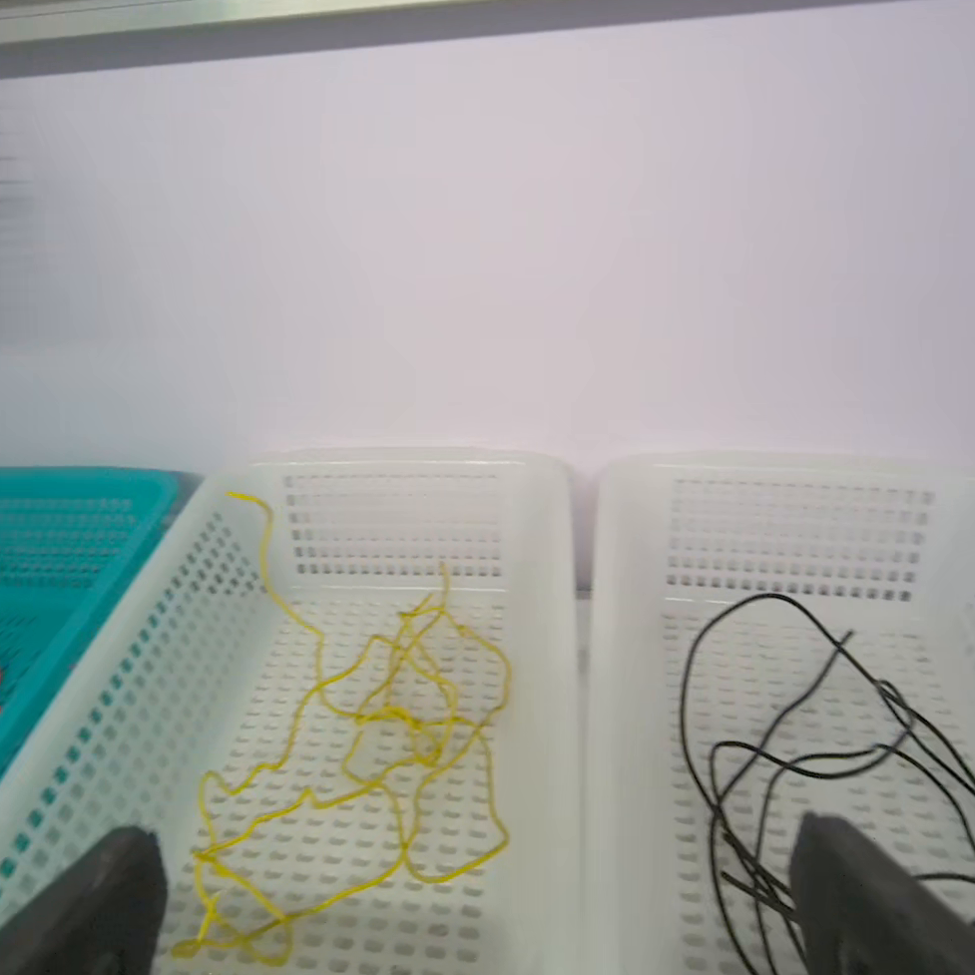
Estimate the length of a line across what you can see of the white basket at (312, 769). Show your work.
True span ≈ 26.3 cm
Opposite edges: (11, 768), (577, 771)
Span in the image = √((577 - 11)² + (771 - 768)²) = 566 px
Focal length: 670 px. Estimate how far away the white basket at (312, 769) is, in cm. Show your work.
Distance from the camera = focal length × true span / span in the image = 670 × 26.3 / 566 = 31.1 cm
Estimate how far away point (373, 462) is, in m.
0.49
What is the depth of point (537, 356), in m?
0.45
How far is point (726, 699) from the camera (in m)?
0.43
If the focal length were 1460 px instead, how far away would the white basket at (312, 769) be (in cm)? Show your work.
Distance from the camera = focal length × true span / span in the image = 1460 × 26.3 / 566 = 67.8 cm
